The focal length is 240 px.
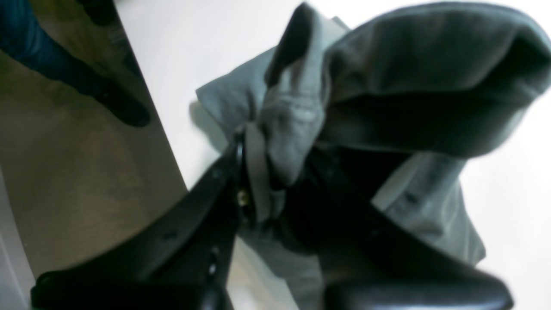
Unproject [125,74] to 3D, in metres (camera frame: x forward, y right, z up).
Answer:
(0.981, -0.630, 0.337)

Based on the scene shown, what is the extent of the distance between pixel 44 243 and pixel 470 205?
1.44 meters

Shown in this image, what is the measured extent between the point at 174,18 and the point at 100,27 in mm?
1105

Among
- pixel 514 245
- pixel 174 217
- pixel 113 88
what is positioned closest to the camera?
pixel 174 217

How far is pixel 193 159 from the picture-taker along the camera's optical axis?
0.21 m

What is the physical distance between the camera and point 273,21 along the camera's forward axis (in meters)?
0.21

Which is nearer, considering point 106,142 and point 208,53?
point 208,53

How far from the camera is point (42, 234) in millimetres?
995

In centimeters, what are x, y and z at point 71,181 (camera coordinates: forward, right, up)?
(98.9, -86.7, -11.3)

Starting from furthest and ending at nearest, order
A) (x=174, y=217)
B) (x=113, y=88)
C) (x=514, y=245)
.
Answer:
(x=113, y=88) > (x=514, y=245) > (x=174, y=217)

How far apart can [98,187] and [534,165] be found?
125.0 cm

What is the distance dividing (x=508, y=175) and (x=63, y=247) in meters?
1.41

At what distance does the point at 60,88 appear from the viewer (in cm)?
99.2

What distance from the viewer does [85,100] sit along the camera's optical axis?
98.8cm

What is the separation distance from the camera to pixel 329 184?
0.08m

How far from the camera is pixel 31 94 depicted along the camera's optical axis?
1.00m

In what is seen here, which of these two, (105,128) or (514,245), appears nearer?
(514,245)

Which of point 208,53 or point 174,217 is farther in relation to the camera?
point 208,53

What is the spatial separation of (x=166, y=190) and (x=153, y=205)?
82 mm

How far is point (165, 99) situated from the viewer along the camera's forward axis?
211 millimetres

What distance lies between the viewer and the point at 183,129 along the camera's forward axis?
0.21 meters

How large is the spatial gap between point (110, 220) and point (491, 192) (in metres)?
1.20

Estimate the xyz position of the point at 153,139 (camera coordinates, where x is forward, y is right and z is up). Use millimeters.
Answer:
(977, -511, 65)
